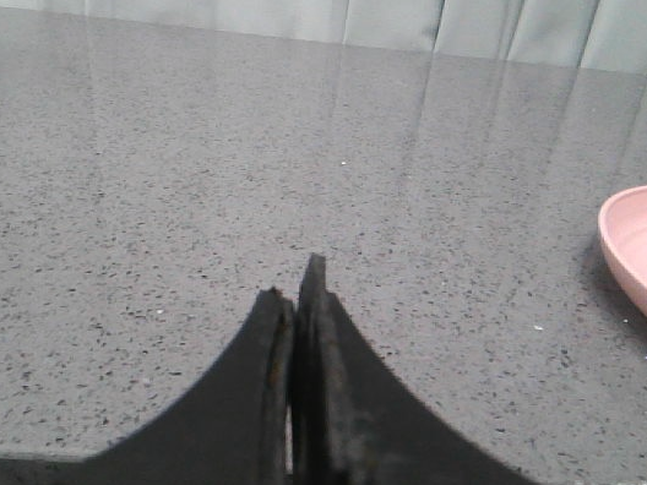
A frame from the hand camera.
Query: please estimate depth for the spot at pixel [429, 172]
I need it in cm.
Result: Roughly 41 centimeters.
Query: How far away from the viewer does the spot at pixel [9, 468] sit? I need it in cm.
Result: Close to 18 centimeters.
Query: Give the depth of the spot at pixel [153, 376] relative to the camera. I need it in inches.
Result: I'd estimate 8 inches.
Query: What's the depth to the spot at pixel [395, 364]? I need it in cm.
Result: Roughly 24 centimeters.
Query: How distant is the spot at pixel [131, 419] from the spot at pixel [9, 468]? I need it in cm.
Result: Looks like 4 centimeters.
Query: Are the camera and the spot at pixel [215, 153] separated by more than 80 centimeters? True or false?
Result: false
